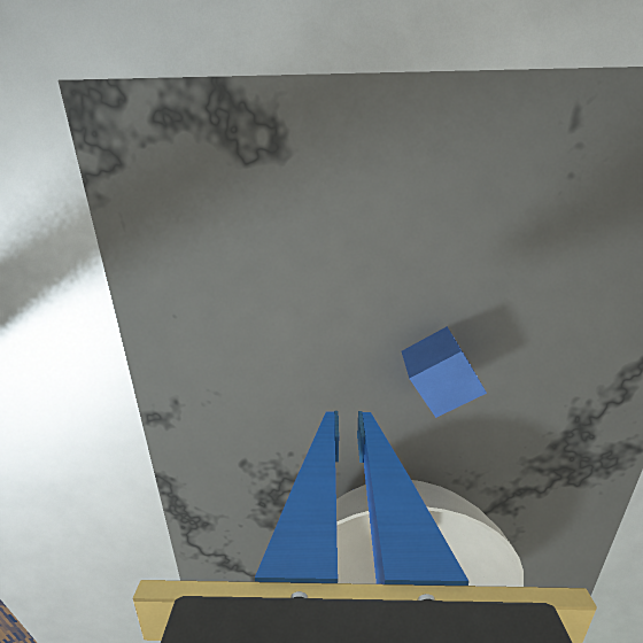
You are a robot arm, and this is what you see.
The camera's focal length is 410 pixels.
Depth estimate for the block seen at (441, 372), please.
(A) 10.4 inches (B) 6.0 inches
A
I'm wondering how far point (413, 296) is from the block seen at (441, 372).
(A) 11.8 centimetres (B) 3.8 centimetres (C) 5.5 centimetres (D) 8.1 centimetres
C
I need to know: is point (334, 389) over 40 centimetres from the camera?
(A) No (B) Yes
A
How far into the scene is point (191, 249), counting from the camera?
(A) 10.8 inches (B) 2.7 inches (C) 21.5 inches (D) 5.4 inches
A
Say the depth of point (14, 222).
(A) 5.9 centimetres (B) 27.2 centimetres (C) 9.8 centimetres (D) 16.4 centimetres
B
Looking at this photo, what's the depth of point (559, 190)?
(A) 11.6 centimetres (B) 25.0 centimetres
B
